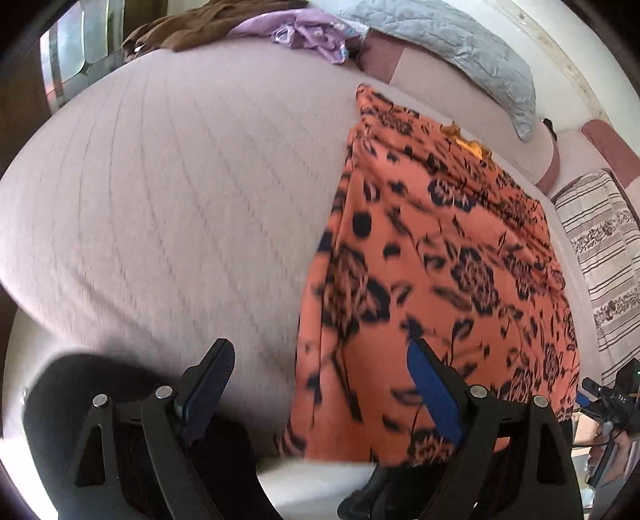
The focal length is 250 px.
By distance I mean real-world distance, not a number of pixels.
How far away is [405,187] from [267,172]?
0.134 meters

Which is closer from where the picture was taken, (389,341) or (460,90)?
(389,341)

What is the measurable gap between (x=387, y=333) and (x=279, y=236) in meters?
0.092

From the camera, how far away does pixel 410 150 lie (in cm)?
24.1

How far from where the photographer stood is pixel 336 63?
406mm

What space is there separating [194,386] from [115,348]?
0.276 feet

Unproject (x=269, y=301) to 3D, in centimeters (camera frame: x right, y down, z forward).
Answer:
(-2.9, 1.5, 13.9)

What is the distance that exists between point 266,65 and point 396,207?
1.165 ft

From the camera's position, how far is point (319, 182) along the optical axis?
19.3 cm

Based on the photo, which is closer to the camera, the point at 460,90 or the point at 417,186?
the point at 417,186

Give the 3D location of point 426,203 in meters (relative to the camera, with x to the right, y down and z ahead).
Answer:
(0.106, -0.070, 0.221)

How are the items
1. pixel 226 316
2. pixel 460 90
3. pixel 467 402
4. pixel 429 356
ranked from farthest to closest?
pixel 460 90, pixel 226 316, pixel 429 356, pixel 467 402

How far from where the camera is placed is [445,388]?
70mm

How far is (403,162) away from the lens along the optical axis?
0.726 ft

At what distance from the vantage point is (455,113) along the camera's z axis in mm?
494

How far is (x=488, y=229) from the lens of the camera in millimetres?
229

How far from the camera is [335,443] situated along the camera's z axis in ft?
0.341

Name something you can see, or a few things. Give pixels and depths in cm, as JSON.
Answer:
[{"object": "bed", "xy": [159, 199], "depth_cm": 14.3}]
